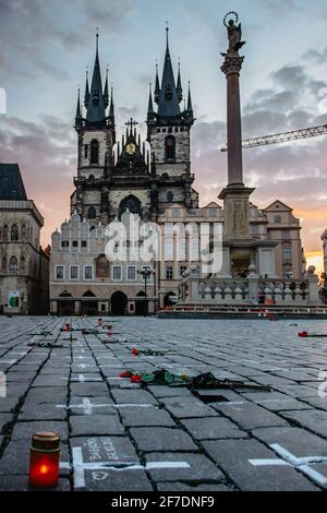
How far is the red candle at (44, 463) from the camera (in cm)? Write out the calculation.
Edge pixels: (45, 432), (43, 487)
Real span ~ 22.1 cm
Span in the image = sqrt((45 - 43)**2 + (487 - 432)**2) = 55 px
Focal length ~ 480 px
Distance from the camera = focal length * real span / span in the image = 480 * 22.1 / 55 = 192.9 cm
